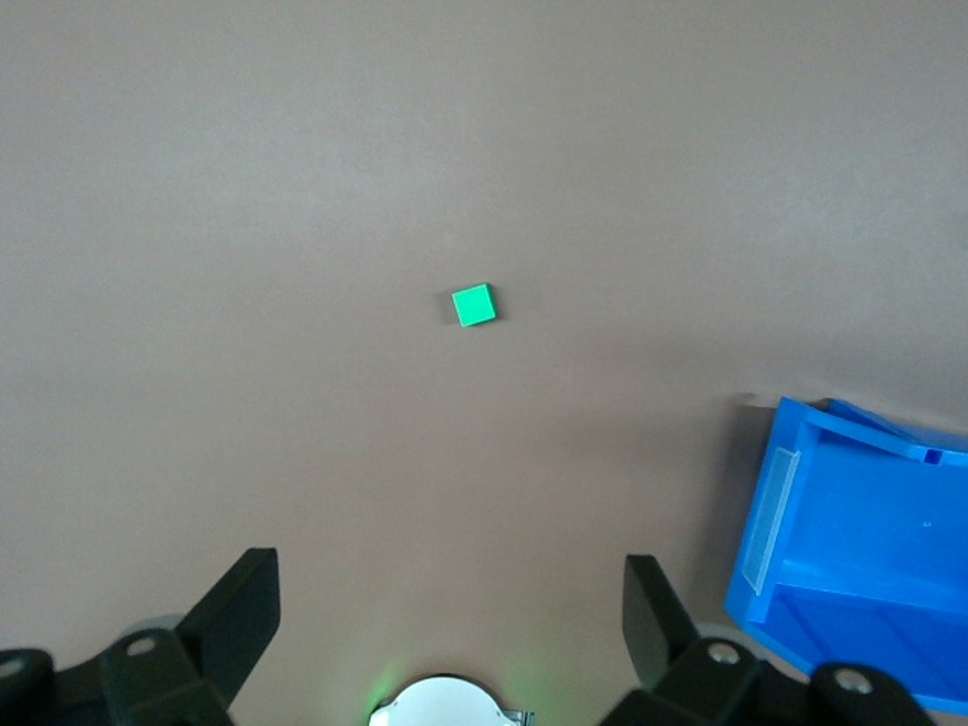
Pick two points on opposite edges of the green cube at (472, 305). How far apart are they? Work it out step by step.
Real size ≈ 3.6 cm
Edge pixels: (457, 310), (492, 300)
Size in pixels = sqrt((492 - 457)^2 + (310 - 300)^2) = 36 px
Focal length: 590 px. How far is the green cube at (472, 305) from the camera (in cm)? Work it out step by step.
Depth = focal length * real size / size in pixels = 590 * 3.6 / 36 = 59.0 cm
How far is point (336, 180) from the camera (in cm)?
59.6
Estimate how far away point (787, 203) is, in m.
0.577
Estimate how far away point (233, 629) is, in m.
0.125
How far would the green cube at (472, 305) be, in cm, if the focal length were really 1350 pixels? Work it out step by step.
Depth = focal length * real size / size in pixels = 1350 * 3.6 / 36 = 135.0 cm
